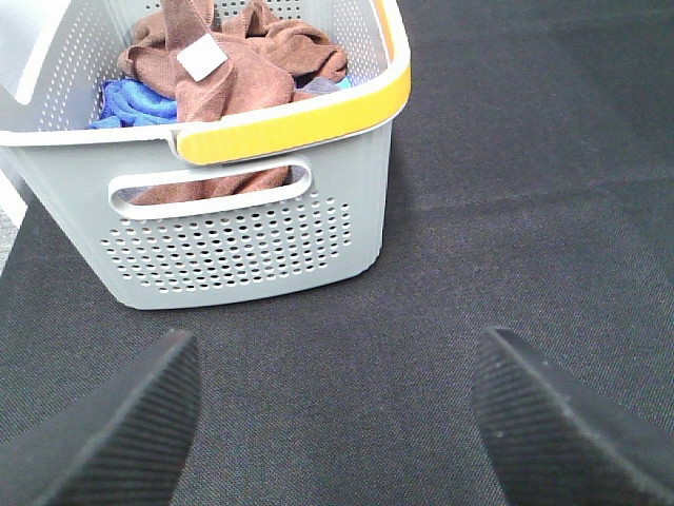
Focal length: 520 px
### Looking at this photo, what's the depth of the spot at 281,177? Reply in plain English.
38.0 centimeters.

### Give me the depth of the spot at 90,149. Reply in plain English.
It's about 28.7 centimeters away.

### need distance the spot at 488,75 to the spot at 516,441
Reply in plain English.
About 58.6 centimeters, straight-line.

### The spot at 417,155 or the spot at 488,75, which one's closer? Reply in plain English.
Closer: the spot at 417,155

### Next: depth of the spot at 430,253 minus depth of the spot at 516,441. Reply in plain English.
It's 35.4 centimeters farther away.

